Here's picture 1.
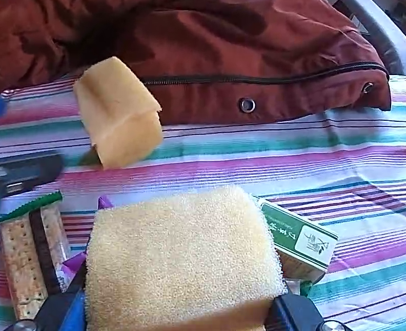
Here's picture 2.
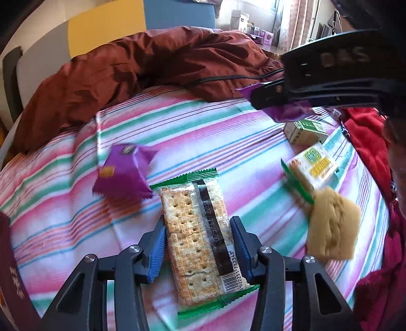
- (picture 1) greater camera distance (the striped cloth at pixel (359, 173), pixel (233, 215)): The striped cloth at pixel (359, 173).
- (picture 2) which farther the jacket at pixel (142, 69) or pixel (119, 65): The jacket at pixel (142, 69).
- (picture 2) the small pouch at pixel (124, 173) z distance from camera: 117 millimeters.
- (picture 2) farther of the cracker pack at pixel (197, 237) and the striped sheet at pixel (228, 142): The striped sheet.
